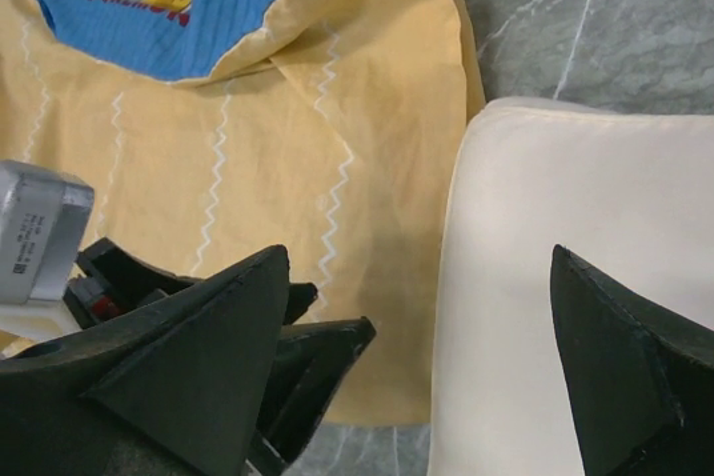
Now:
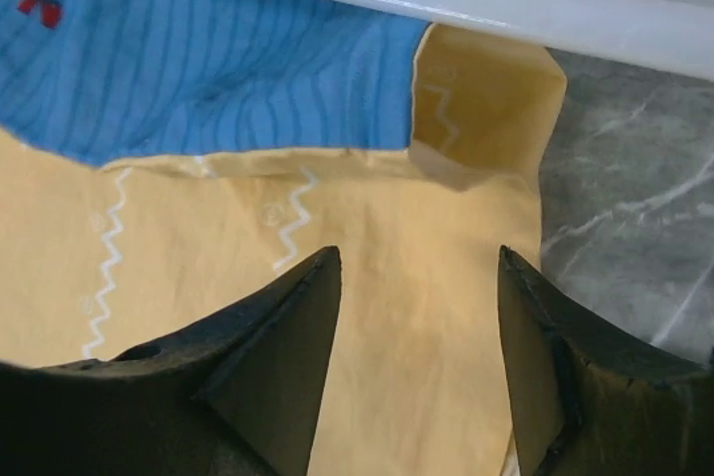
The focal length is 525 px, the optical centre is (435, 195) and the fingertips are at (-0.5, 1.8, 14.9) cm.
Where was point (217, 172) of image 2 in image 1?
[272, 30]
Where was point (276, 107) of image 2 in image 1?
out of view
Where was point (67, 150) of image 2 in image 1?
[192, 72]
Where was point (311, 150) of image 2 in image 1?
out of view
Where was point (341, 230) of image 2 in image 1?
[353, 75]
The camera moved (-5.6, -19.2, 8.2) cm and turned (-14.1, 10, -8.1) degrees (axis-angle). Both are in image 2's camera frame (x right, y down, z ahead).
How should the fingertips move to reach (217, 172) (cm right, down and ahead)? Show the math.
Match in image 1: (272, 30)
Lens distortion: small
With the camera's turn undone = (272, 30) rotated by (14.1, -10, 8.1) degrees = (176, -182)
Parallax in y = -182 - 172 = -354 px
Pixels from centre = -182 - 195 = -377 px
Depth = (focal length · move down - pixels from centre · move ahead) / parallax = (525 · (-19.2) - (-377) · 8.2) / (-354) = (-10080 - (-3091.4)) / (-354) = -6988.6 / (-354) = 19.7 cm
Right of the camera = (x - centre x) · depth / focal length = (217 - 435) · 19.7 / 525 = -8.2 cm
Down from the camera = (y - centre y) · depth / focal length = (172 - 195) · 19.7 / 525 = -0.9 cm
From the fingertips = (right, down, depth) - fingertips = (-8.2, -0.9, 19.7) - (-0.5, 1.8, 14.9) = (-7.7, -2.7, 4.8) cm
Would the fingertips close on that exact spot? no
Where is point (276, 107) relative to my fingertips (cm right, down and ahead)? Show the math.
Match in image 1: out of view, so can't triangulate
Depth by eye ≈ 15.4 cm
Right of the camera = (x - centre x) · depth / focal length = (276 - 435) · 15.4 / 525 = -4.7 cm
Down from the camera = (y - centre y) · depth / focal length = (107 - 195) · 15.4 / 525 = -2.6 cm
From the fingertips = (right, down, depth) - fingertips = (-4.7, -2.6, 15.4) - (-0.5, 1.8, 14.9) = (-4.2, -4.4, 0.5) cm
Would the fingertips close on that exact spot? no
